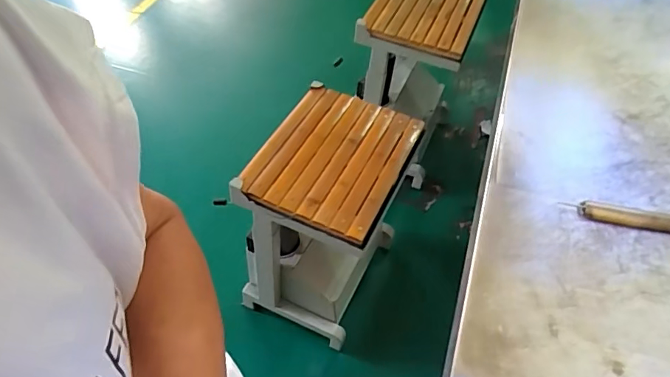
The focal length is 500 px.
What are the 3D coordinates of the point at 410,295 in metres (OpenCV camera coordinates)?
(0.232, 0.330, 1.516)

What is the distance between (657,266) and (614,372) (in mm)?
162

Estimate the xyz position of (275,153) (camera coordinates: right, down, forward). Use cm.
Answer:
(-12.7, -7.5, 105.9)

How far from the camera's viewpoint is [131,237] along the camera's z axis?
0.335 m

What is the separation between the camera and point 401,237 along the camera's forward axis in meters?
1.547

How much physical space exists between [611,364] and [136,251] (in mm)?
470

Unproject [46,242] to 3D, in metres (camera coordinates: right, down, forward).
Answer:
(-0.139, 0.026, 0.234)

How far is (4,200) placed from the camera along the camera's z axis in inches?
8.55

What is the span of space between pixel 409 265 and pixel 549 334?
3.305ft

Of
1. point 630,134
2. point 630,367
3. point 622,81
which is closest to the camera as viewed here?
point 630,367

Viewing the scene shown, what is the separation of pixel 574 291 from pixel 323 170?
581 millimetres

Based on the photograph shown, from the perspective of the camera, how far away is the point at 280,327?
1305 mm

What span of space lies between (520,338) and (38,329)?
0.456 meters

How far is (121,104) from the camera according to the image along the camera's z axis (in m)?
0.281

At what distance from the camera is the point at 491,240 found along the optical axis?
60.1cm

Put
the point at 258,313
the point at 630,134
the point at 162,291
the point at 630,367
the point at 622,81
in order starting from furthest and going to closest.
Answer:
the point at 258,313
the point at 622,81
the point at 630,134
the point at 630,367
the point at 162,291

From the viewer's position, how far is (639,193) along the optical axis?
2.195 feet

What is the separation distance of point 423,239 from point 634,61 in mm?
801

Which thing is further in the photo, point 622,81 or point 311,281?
point 311,281

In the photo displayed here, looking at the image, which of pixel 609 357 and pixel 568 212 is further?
pixel 568 212

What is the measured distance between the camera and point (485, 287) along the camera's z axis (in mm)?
558

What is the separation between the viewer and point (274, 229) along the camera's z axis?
1.019m

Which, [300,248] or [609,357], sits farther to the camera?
[300,248]
